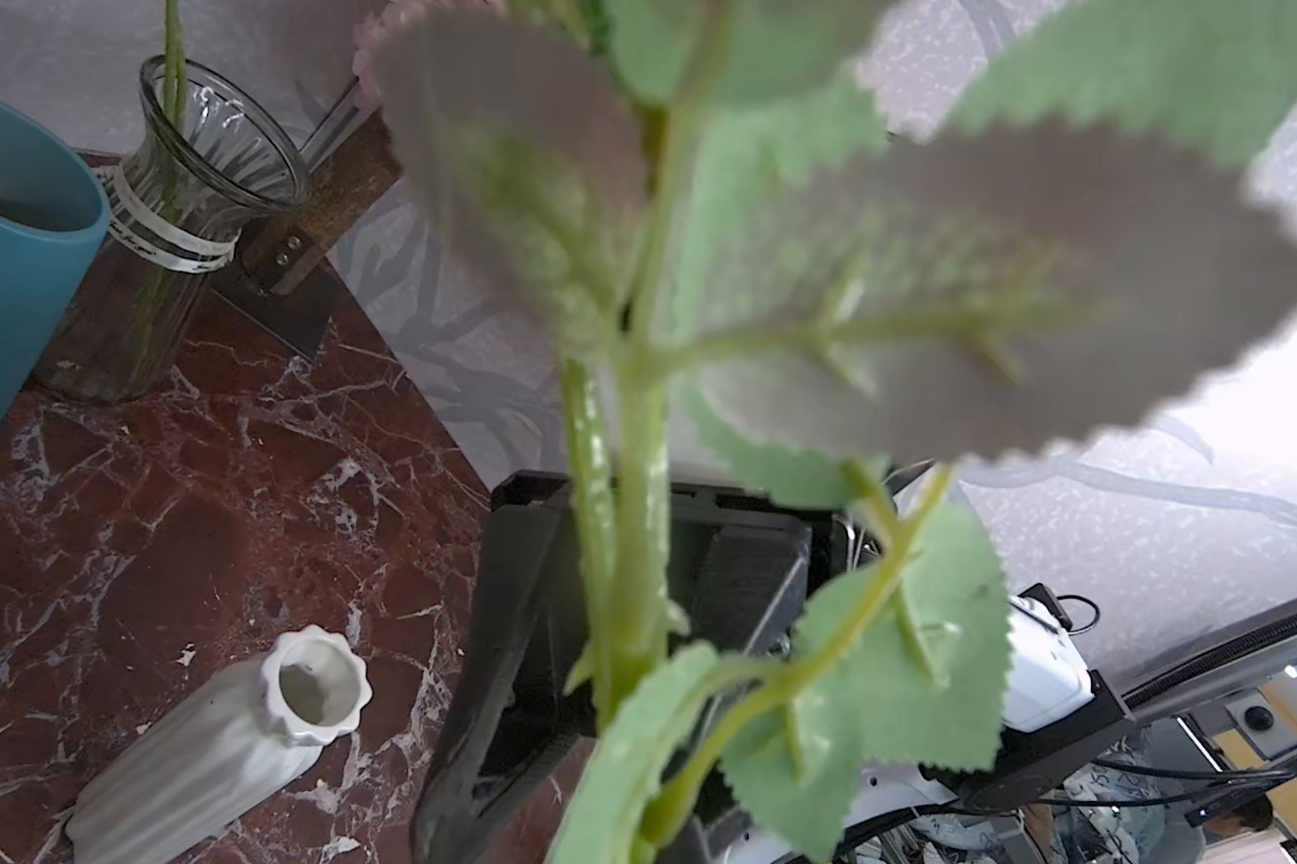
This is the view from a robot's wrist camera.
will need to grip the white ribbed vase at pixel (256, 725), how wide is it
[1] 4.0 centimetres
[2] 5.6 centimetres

2

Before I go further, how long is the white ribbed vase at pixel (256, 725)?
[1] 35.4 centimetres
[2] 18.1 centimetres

2

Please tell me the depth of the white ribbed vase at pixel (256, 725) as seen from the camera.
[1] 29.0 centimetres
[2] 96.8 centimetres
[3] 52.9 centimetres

1

